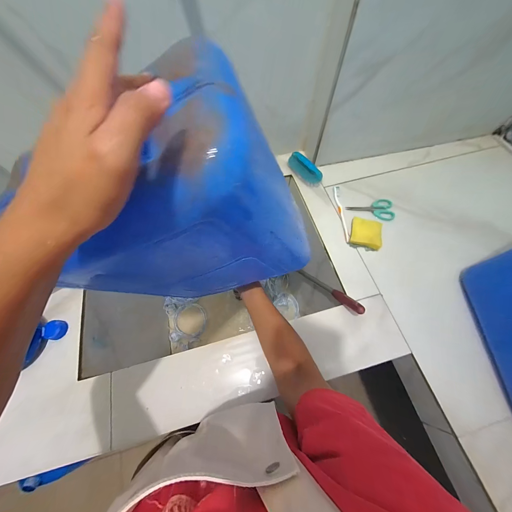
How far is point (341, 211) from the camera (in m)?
0.59
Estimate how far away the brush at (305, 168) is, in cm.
63.6
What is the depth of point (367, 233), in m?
0.53
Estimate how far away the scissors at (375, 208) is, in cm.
59.6
